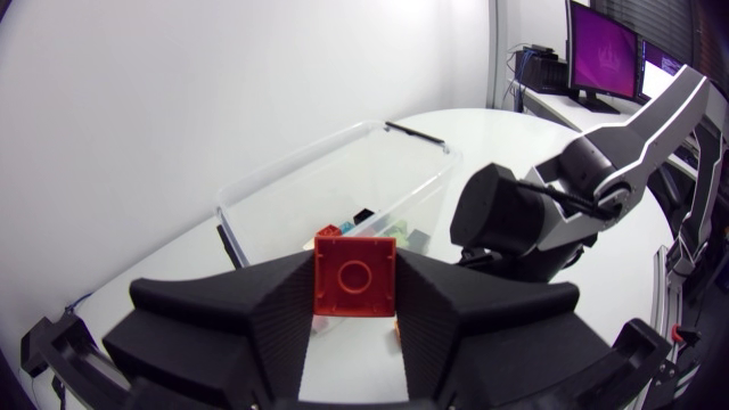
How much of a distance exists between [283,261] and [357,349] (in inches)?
10.97

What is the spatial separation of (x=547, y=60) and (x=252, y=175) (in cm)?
141.2

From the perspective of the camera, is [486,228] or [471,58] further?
[471,58]

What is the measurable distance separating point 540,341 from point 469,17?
131.3 cm

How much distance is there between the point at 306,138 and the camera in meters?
0.67

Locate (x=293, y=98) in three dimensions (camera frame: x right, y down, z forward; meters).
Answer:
(-0.148, -0.213, 0.595)

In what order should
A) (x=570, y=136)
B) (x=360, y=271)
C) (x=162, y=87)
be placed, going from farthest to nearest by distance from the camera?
(x=570, y=136)
(x=162, y=87)
(x=360, y=271)

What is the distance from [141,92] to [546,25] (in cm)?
234.4

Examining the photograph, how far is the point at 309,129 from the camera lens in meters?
0.66

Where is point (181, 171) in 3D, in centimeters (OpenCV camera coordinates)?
(-37.5, -3.1, 47.3)

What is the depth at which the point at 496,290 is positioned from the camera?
0.157ft

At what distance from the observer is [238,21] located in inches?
16.65

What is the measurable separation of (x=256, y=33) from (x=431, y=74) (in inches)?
26.92

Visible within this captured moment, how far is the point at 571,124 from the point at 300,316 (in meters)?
1.17

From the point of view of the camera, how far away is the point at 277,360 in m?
0.05

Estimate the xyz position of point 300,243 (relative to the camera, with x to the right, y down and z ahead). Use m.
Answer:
(-0.087, 0.093, 0.405)

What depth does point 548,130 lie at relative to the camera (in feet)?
2.31

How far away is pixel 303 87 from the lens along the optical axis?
0.60 metres

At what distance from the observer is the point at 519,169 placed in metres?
0.55

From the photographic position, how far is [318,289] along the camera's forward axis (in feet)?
0.31

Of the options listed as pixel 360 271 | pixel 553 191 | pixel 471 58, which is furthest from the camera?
pixel 471 58

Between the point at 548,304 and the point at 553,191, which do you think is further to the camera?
the point at 553,191

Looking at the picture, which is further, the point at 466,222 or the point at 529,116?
the point at 529,116
